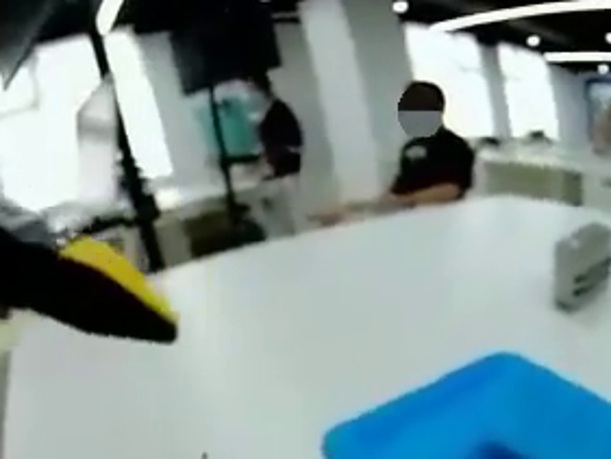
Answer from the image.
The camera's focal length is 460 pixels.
Q1. Checking: how far is the spot at pixel (72, 259) from my camera right now?
A1. Approx. 0.14 m.

Q2. camera distance: the spot at pixel (229, 114) less than the spot at pixel (79, 122)? (yes/no)
A2. No.

Q3. delta depth the spot at pixel (270, 55) vs the spot at pixel (331, 266)?
A3. Approx. 1.17 m.

Q4. From the camera, how far is the spot at pixel (538, 116)?
A4. Approx. 5.52 m.

Q5. Tell me how far it is between the spot at pixel (538, 116) and the spot at pixel (229, 114).
A5. Approx. 5.16 m.

Q6. What's the camera's distance to the spot at pixel (542, 90)?
A6. Approx. 5.43 m.

